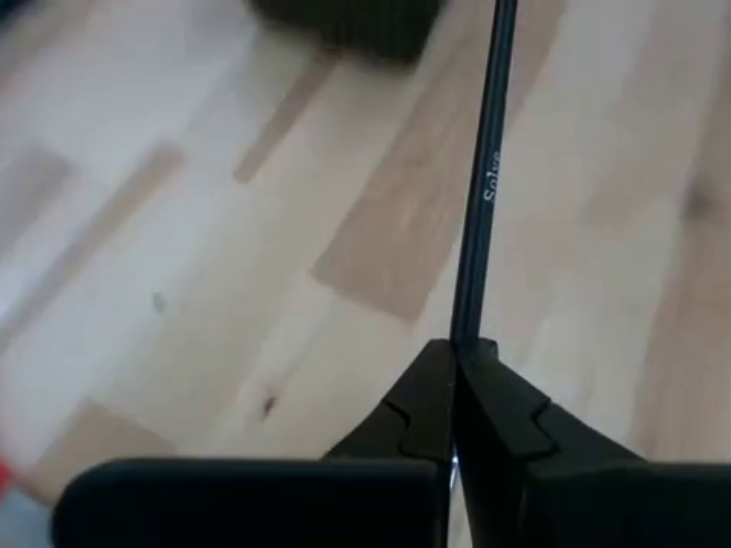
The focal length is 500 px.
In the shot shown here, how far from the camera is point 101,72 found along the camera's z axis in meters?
0.229

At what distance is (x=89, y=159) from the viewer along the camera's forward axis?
210 mm

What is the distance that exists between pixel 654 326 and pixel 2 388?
0.770ft

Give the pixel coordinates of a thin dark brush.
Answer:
(483, 168)

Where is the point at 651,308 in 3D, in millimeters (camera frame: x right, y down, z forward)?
(115, 14, 191)

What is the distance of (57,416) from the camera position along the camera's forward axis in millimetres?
168

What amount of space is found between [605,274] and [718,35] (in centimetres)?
17.7

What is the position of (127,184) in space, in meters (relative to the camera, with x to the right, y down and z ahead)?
(-0.095, -0.036, 0.206)

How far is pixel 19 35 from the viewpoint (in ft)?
0.772

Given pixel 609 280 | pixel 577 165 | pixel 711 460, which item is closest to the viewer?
pixel 711 460

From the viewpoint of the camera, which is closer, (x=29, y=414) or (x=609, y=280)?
(x=29, y=414)

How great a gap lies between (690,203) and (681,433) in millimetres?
105

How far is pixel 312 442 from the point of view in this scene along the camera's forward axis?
0.549 feet

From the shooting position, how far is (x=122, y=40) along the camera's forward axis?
0.780 feet

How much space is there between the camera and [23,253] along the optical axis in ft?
0.629

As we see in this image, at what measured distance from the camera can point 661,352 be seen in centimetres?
18.3

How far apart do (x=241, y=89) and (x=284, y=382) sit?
136mm

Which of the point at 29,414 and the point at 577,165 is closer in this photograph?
the point at 29,414
